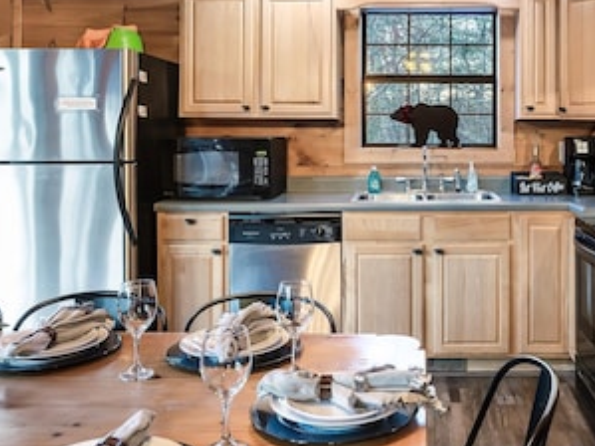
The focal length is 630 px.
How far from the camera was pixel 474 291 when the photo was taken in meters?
3.34

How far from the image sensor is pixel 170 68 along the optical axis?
3802 millimetres

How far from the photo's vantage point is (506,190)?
384 centimetres

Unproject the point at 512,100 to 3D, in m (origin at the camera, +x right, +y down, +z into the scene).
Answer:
(1.36, -0.77, 3.82)

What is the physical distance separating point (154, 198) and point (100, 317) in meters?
1.78

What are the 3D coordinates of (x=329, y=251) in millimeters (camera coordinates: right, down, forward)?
(179, 144, 3392)

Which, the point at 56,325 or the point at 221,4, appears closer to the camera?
the point at 56,325

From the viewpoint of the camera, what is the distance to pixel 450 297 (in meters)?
3.36

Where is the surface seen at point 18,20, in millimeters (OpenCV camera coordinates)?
(-1739, -1289, 4124)

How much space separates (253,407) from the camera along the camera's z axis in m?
1.32

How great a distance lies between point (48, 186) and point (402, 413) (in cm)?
257

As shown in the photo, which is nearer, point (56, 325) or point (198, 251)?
point (56, 325)

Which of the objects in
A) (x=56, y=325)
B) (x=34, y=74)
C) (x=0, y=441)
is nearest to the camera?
(x=0, y=441)

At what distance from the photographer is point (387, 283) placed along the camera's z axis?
339 cm

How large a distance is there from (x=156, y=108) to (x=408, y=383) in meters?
2.70

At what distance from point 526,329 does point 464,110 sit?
1432mm

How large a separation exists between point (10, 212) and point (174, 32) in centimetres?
149

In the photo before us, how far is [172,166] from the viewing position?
3765 millimetres

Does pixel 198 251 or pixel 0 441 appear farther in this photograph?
pixel 198 251

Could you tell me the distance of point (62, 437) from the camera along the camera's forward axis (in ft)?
4.12

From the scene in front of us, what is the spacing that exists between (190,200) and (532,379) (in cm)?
209

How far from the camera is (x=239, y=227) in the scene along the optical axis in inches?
135

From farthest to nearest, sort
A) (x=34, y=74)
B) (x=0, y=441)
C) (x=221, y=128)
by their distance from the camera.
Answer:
(x=221, y=128) → (x=34, y=74) → (x=0, y=441)
